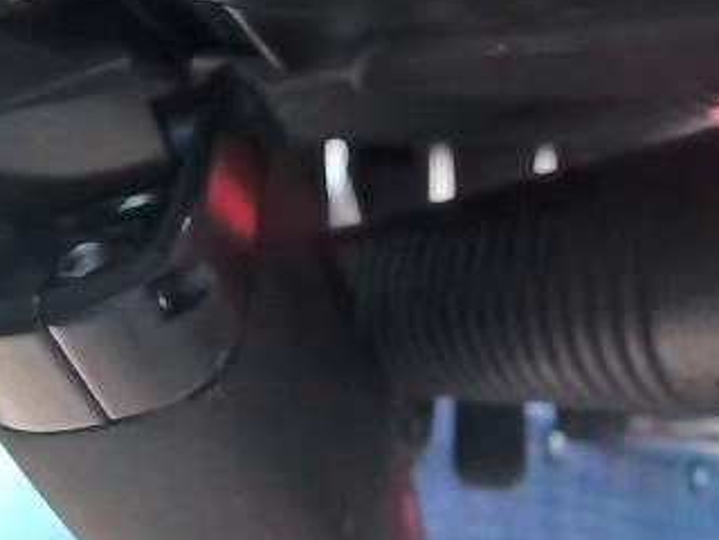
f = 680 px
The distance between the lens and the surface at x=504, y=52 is 0.065 meters.
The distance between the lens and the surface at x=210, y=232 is 0.067 meters.
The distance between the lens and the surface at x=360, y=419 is 0.082 meters.
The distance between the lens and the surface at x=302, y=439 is 0.076 meters.
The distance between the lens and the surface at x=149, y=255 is 0.065 meters.
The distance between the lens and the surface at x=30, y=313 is 0.066 meters.
